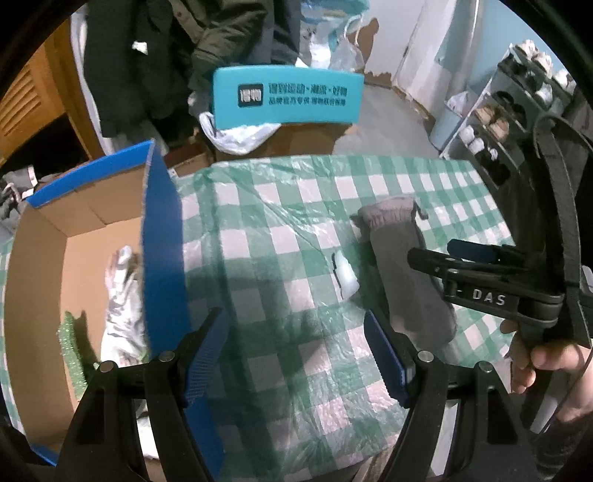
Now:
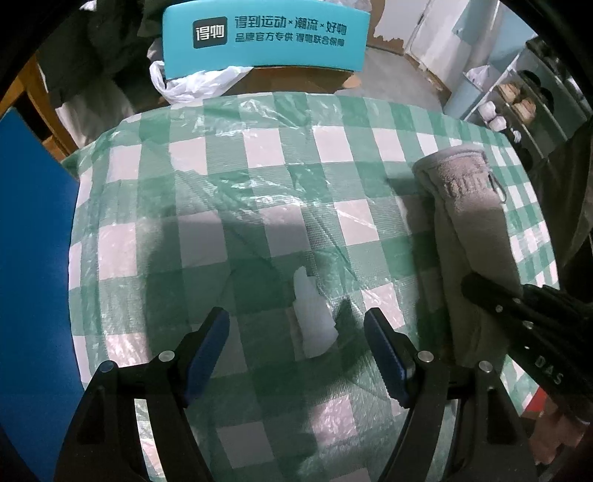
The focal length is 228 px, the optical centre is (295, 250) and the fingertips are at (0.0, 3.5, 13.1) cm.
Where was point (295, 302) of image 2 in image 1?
[336, 269]
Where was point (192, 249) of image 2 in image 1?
[279, 244]
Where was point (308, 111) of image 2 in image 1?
[332, 167]
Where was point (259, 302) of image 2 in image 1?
[318, 271]
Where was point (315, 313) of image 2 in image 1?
[348, 271]
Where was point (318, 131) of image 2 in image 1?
[337, 180]
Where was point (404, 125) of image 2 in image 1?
[387, 171]
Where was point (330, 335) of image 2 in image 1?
[356, 284]
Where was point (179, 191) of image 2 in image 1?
[267, 214]
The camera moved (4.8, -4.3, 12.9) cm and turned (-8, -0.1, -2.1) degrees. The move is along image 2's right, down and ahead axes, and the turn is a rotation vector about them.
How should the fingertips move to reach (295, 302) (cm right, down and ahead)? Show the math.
Match in image 1: (336, 269)
Lens distortion: small
With the camera's turn undone = (336, 269) rotated by (8, 0.1, 2.1) degrees = (336, 239)
Shift in y = 239 - 302 = -63 px
Pixels from centre = 239 - 250 = -11 px
Depth = (focal length * move down - pixels from centre * move ahead) / shift = (228 * (-4.3) - (-11) * 12.9) / (-63) = (-980.4 - (-141.9)) / (-63) = -838.5 / (-63) = 13.3 cm
Right of the camera = (x - centre x) * depth / focal length = (295 - 295) * 13.3 / 228 = 0.0 cm
Down from the camera = (y - centre y) * depth / focal length = (302 - 250) * 13.3 / 228 = 3.0 cm
From the fingertips = (right, down, depth) - fingertips = (0.0, 3.0, 13.3) - (0.0, 3.5, 13.1) = (0.0, -0.5, 0.2) cm
Would the fingertips close on that exact spot? yes
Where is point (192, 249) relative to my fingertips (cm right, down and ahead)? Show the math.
Match in image 1: (279, 244)
Lens distortion: too large to triangulate
Depth ≈ 13.1 cm
Right of the camera ≈ -6.3 cm
Down from the camera ≈ 0.0 cm
From the fingertips = (right, down, depth) - fingertips = (-6.3, 0.0, 13.1) - (0.0, 3.5, 13.1) = (-6.3, -3.5, 0.0) cm
Would the fingertips close on that exact spot? no
